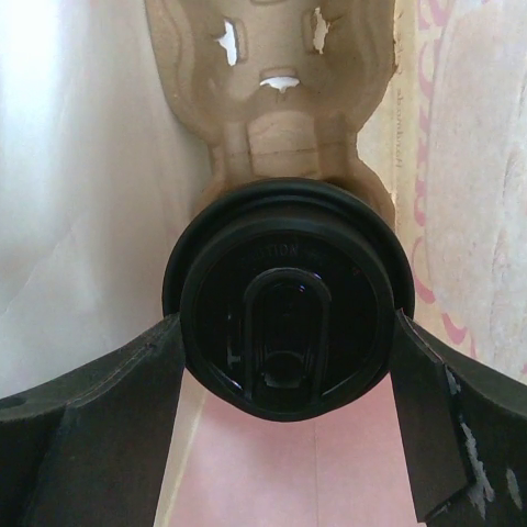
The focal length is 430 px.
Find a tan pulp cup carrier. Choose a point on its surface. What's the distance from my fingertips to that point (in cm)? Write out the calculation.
Where the fingertips would meet: pixel (288, 323), depth ≈ 14.9 cm
Tan pulp cup carrier: pixel (278, 81), depth ≈ 20.6 cm
Forward = object depth - fingertip depth = 20.6 - 14.9 = 5.7 cm
Right of the fingertips ≈ -0.5 cm
Down from the fingertips ≈ -10.8 cm
Total distance = √(forward² + right² + down²) = √(5.7² + (-0.5)² + (-10.8)²) = 12.2 cm
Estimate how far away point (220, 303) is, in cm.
14.2
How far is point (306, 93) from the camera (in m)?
0.207
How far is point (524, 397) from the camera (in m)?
0.078
